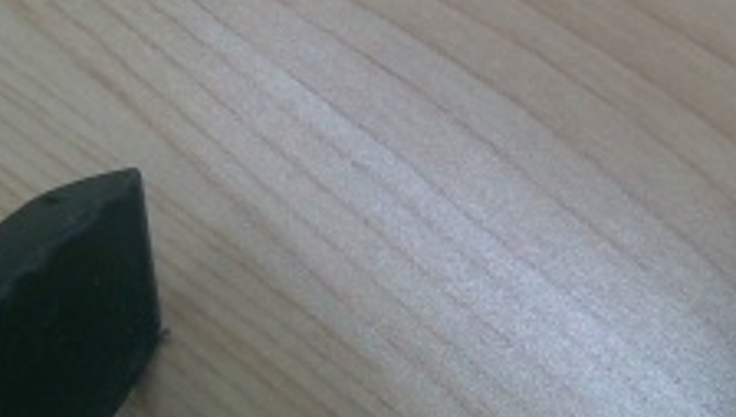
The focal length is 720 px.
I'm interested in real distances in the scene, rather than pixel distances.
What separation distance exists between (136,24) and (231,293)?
0.051m

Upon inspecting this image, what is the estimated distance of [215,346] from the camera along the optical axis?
0.102m

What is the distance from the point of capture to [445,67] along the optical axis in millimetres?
114

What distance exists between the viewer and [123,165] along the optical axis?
4.48 inches

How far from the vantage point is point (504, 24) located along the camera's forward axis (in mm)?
116

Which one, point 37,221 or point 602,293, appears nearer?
point 37,221

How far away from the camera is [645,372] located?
94mm

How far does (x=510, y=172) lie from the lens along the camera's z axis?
10.6cm

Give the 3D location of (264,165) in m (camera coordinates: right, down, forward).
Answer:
(-0.015, -0.007, 0.111)

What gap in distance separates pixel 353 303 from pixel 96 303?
0.120 ft

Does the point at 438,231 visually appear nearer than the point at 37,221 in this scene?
No

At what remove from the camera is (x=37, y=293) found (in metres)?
0.066

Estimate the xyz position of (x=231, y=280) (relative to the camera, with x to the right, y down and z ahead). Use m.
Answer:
(-0.019, 0.010, 0.105)

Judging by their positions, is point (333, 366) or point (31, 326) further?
point (333, 366)

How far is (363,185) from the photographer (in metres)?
0.108

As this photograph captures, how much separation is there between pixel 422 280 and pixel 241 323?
2.6cm

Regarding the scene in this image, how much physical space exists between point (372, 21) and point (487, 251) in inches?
1.73

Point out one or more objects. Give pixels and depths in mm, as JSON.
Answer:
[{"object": "worktop", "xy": [484, 8], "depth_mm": 117}]
